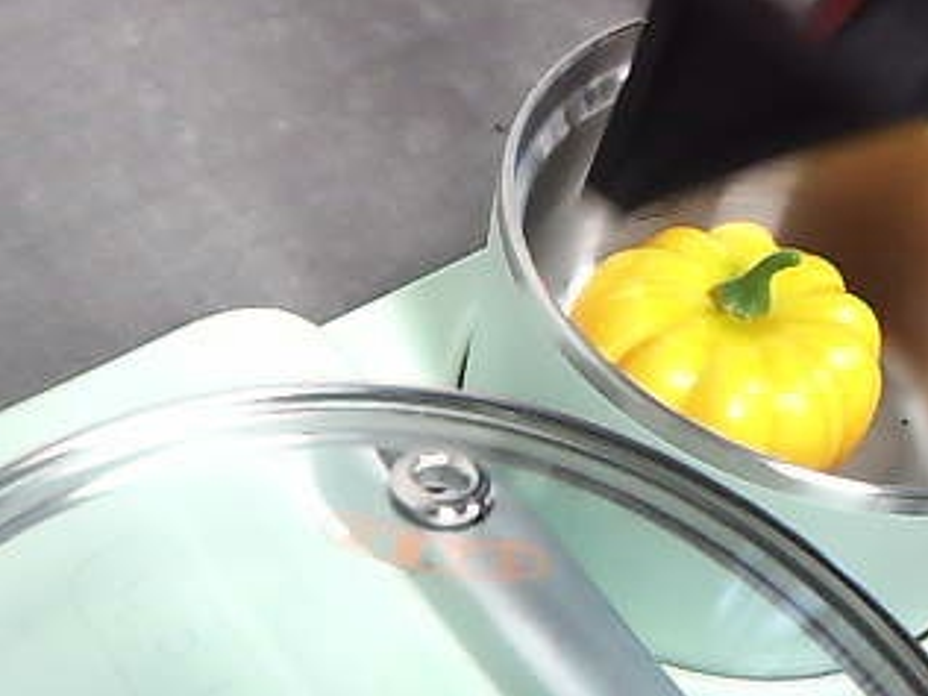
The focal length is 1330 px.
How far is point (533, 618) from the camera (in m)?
0.270
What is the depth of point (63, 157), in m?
0.507
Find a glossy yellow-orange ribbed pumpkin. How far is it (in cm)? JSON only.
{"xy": [735, 342], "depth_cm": 33.6}
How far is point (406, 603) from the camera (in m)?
0.307
